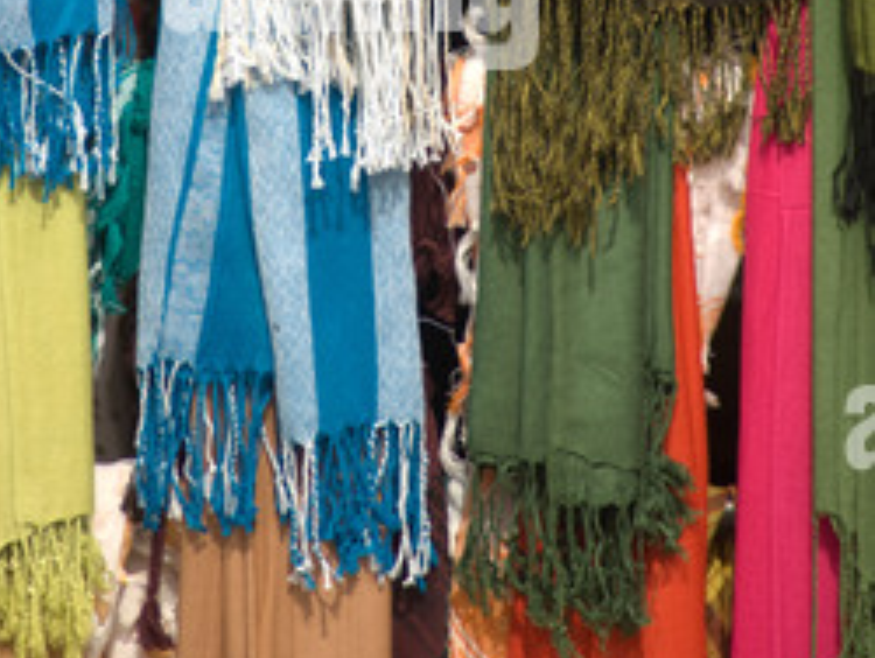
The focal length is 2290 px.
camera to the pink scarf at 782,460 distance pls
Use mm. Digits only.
1385
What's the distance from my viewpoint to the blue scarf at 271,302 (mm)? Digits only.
1361
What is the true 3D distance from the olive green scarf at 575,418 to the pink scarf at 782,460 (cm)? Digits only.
13.1
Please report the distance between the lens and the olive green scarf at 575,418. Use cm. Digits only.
136.7
